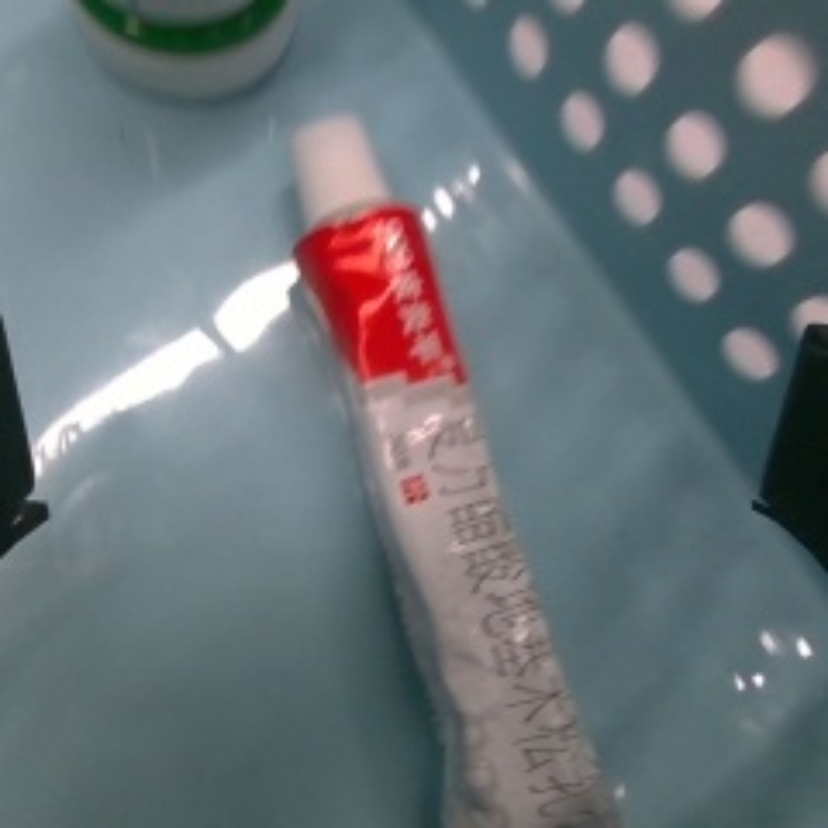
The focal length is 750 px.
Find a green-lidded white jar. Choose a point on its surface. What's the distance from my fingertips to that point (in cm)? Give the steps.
Where the fingertips would meet: at (377, 381), depth ≈ 10.8 cm
Green-lidded white jar: at (191, 46), depth ≈ 12.2 cm
Forward = object depth - fingertip depth = 12.2 - 10.8 = 1.4 cm
Right of the fingertips ≈ -3.0 cm
Down from the fingertips ≈ -5.6 cm
Straight-line distance = √(forward² + right² + down²) = √(1.4² + (-3.0)² + (-5.6)²) = 6.5 cm
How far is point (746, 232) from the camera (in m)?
0.102
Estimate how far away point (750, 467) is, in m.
0.130
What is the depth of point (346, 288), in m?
0.113
